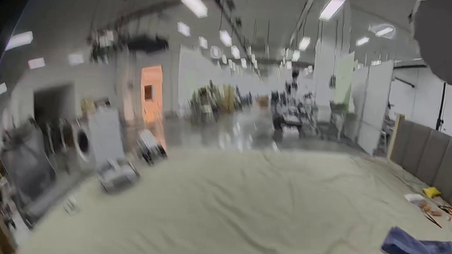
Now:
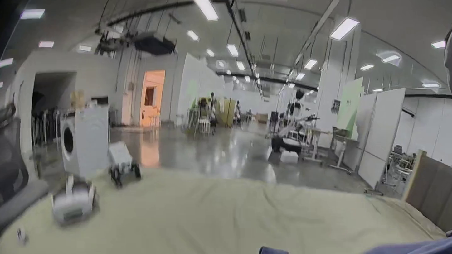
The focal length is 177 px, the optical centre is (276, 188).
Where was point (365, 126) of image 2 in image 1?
[361, 99]
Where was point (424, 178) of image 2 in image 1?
[403, 138]
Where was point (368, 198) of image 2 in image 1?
[353, 157]
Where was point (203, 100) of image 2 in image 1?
[203, 90]
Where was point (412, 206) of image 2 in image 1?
[394, 162]
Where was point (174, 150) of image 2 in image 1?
[180, 139]
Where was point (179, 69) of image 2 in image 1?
[175, 62]
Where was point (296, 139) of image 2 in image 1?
[297, 116]
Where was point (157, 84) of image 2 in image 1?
[155, 81]
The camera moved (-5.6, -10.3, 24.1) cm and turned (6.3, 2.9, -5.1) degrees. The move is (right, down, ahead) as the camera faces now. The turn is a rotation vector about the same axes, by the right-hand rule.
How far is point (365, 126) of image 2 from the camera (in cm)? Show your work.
In image 1: (361, 99)
Lens distortion: too large to triangulate
Depth ≈ 315.3 cm
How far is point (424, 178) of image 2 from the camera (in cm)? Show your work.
In image 1: (403, 138)
Lens distortion: too large to triangulate
Depth ≈ 85.9 cm
